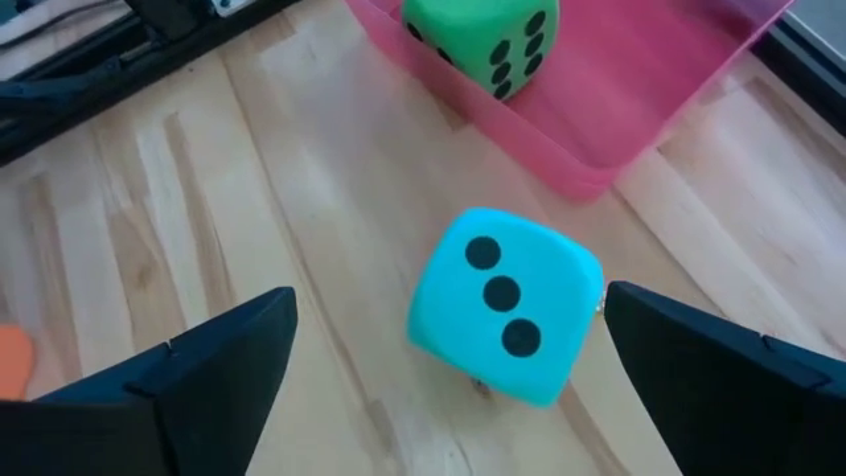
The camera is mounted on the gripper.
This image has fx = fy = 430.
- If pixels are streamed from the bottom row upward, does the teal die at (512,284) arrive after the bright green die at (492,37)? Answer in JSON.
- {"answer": "no"}
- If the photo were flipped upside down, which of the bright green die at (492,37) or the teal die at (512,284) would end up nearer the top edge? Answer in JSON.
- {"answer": "the teal die"}
